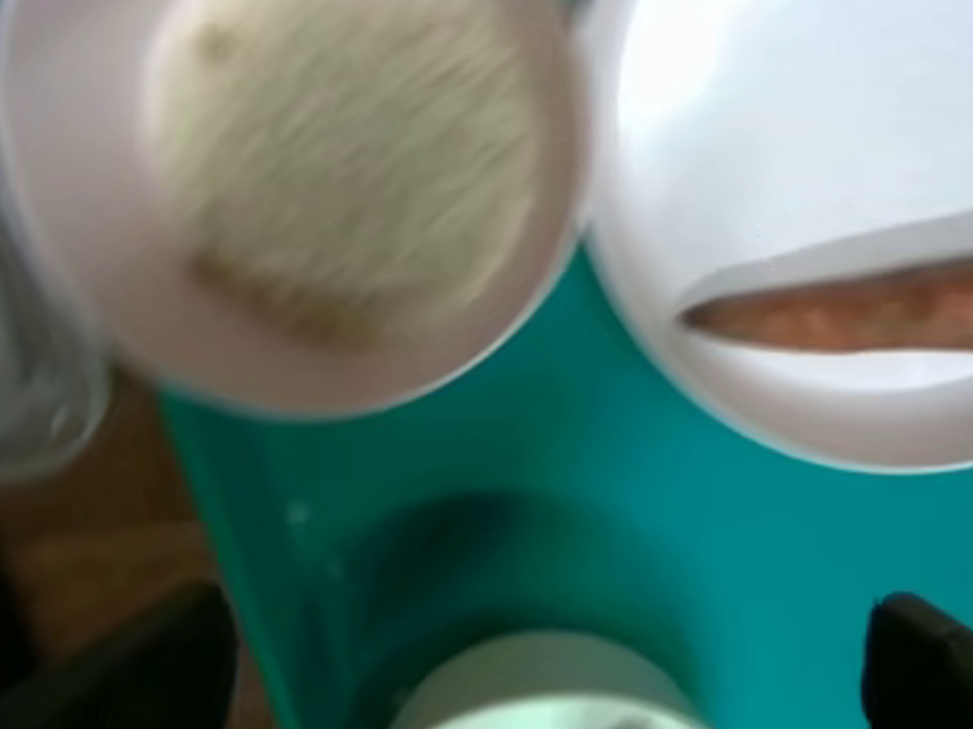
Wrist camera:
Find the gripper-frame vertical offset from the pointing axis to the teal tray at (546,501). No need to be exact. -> 0.08 meters down
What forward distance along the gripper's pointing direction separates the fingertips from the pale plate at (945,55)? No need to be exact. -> ~0.16 meters
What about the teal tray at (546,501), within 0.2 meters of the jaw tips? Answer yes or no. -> yes
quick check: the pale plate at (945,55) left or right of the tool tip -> right
